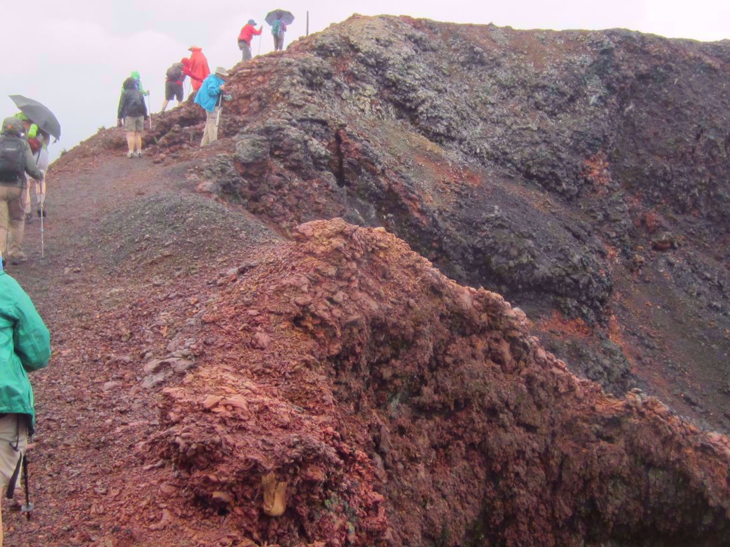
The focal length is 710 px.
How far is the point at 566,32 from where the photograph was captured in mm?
19103

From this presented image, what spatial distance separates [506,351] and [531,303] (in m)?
6.10

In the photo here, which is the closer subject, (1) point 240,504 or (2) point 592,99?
(1) point 240,504

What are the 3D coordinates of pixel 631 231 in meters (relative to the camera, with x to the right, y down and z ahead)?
(6.50, -1.04, 17.16)

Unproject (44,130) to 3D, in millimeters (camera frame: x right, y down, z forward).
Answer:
(-4052, -1806, 9027)

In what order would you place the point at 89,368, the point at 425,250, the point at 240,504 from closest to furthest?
1. the point at 240,504
2. the point at 89,368
3. the point at 425,250

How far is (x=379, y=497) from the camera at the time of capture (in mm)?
5085

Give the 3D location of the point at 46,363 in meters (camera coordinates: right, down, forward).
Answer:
(-1.62, 0.46, 3.63)

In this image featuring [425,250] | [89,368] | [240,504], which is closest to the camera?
[240,504]

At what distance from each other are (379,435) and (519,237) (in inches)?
338

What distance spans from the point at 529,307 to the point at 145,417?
985cm

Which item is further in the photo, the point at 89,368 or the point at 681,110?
the point at 681,110

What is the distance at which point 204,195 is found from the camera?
35.3 ft

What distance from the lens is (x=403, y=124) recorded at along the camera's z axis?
50.3ft

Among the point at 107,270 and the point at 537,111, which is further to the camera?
the point at 537,111

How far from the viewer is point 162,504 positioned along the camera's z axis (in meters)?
4.07

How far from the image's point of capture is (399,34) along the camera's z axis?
16755mm

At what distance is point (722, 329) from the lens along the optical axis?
15.7 metres

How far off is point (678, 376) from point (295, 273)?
35.6 ft

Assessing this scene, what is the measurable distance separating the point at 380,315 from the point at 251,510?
288cm

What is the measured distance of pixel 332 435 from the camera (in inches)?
196

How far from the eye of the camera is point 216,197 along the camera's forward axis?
10.9m

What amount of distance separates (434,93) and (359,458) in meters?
12.3
